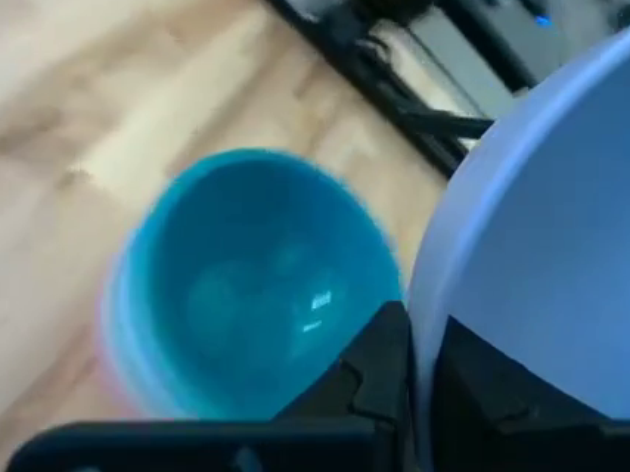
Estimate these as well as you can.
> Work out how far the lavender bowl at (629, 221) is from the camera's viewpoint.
11.5 cm from the camera.
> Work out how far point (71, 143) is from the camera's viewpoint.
35.0 cm from the camera.
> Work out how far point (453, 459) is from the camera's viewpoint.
7.1 cm from the camera.
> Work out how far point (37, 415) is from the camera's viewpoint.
27.6 cm from the camera.
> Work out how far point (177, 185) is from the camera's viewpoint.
23.3 cm from the camera.
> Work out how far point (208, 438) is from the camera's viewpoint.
3.6 cm from the camera.
